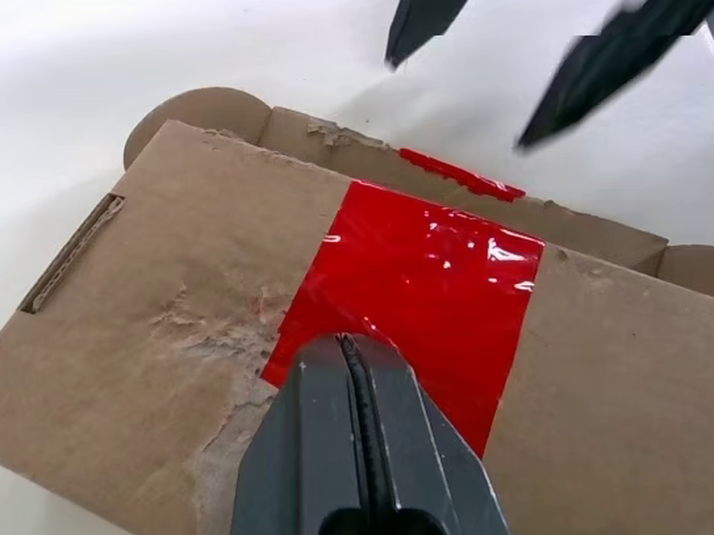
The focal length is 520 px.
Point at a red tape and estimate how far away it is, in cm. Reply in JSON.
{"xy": [418, 275], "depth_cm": 11.1}
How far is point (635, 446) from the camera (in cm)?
9.4
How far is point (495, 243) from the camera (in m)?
0.114
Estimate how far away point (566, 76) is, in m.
0.155
